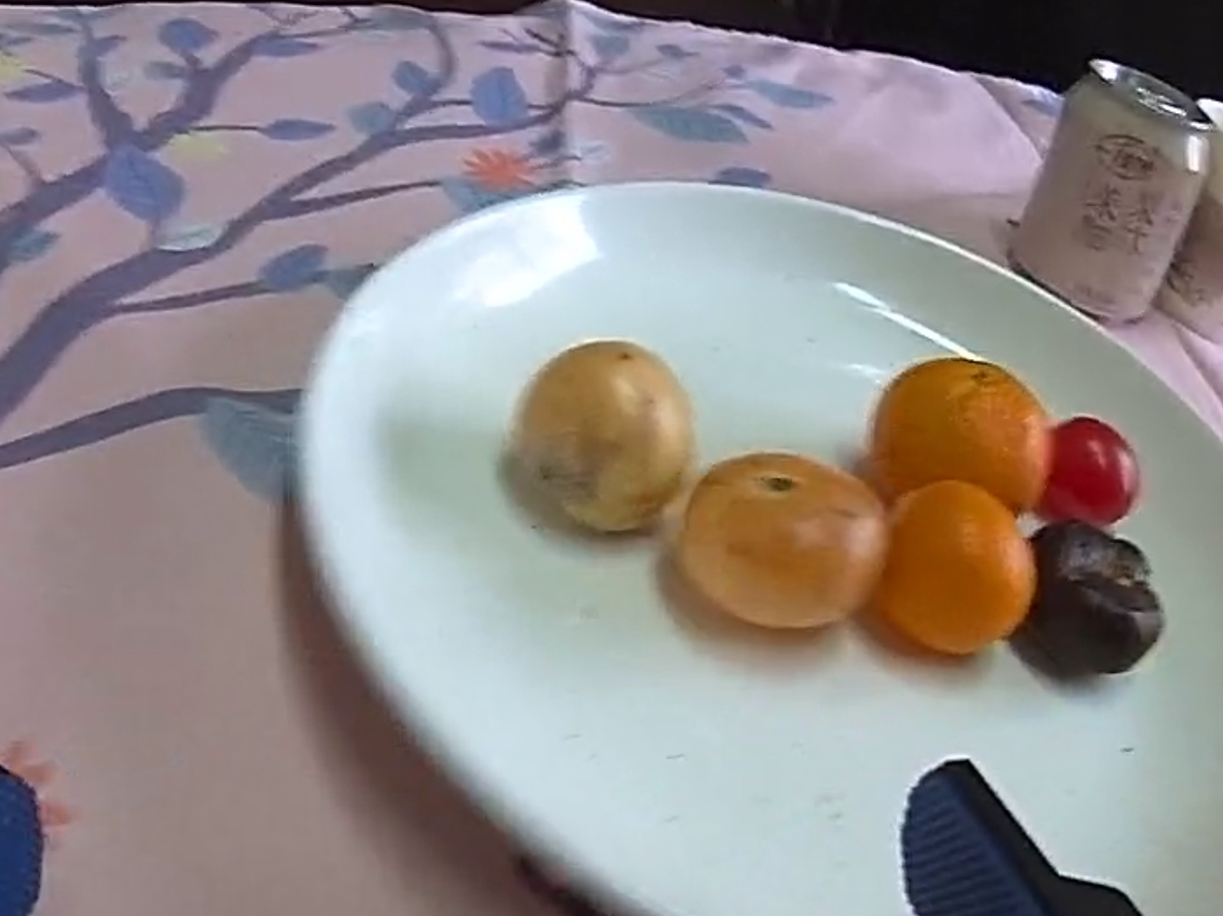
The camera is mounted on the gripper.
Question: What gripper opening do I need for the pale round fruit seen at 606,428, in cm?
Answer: 4.0 cm

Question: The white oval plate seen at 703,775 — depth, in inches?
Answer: 7.7 in

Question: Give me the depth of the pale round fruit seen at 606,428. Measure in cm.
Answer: 22.3 cm

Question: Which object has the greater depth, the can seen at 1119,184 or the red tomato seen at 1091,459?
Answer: The can

